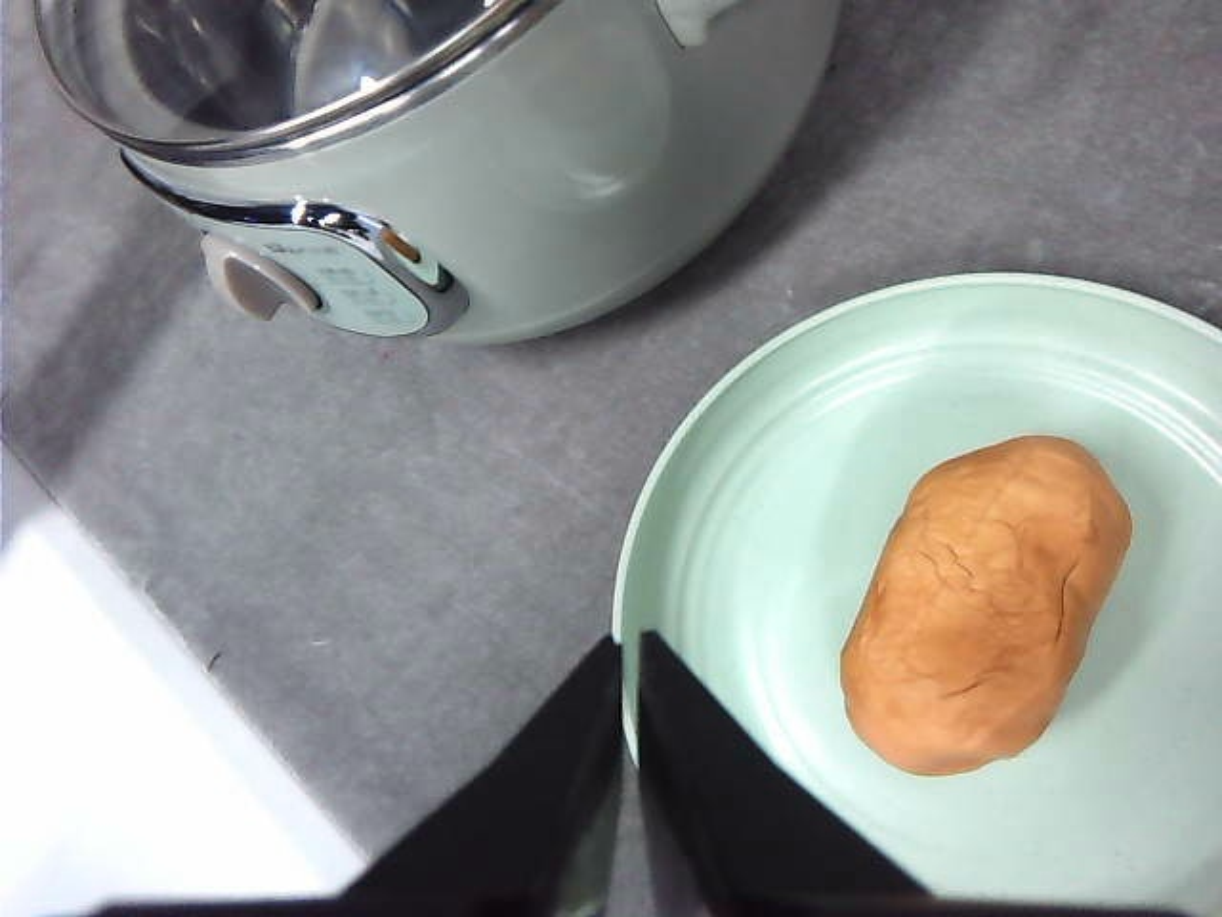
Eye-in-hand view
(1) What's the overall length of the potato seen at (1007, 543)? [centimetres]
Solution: 8.7cm
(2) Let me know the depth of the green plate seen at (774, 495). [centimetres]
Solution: 27.9cm
